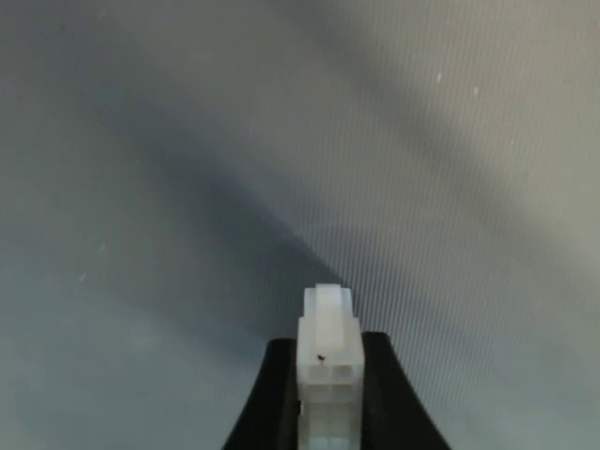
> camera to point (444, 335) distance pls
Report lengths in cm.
12.6 cm
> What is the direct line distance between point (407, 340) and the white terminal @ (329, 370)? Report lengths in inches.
1.4 in
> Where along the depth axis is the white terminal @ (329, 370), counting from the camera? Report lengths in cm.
9.7 cm
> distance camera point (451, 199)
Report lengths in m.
0.112 m
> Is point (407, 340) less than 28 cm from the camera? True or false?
true
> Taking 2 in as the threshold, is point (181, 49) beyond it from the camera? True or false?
true
